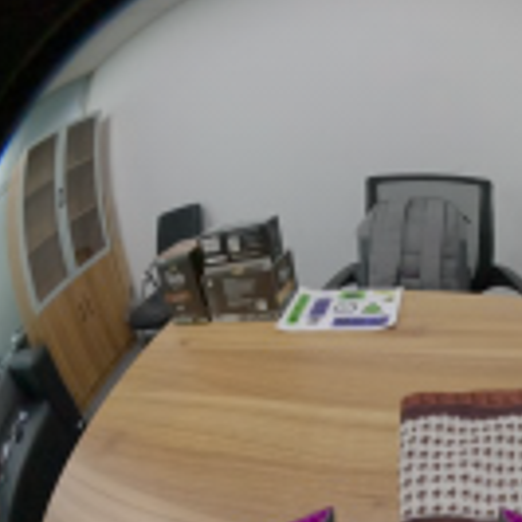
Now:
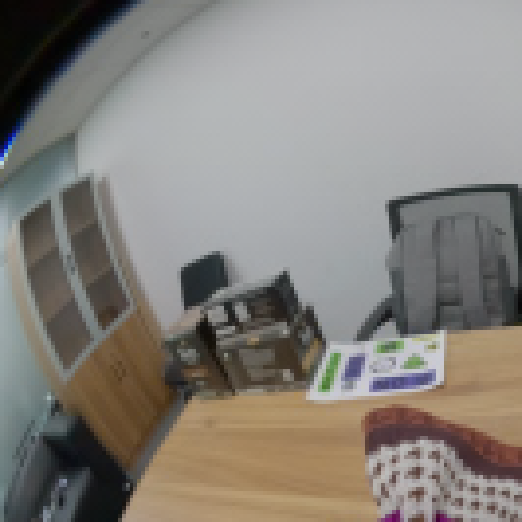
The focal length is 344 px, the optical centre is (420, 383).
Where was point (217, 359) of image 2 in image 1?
[201, 285]
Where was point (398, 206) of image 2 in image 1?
[376, 182]
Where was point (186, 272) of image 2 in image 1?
[163, 219]
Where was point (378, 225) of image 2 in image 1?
[354, 198]
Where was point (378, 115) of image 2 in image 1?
[376, 97]
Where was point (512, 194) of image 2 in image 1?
[483, 188]
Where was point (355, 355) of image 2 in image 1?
[322, 298]
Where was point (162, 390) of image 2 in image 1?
[123, 334]
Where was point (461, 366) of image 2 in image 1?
[412, 316]
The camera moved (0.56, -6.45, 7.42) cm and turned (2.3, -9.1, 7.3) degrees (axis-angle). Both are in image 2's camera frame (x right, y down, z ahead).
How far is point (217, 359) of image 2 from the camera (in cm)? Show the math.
In image 1: (201, 285)
Lens distortion: too large to triangulate
Depth ≈ 47.1 cm
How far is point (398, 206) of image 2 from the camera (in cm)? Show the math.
In image 1: (376, 182)
Lens distortion: too large to triangulate
Depth ≈ 93.7 cm
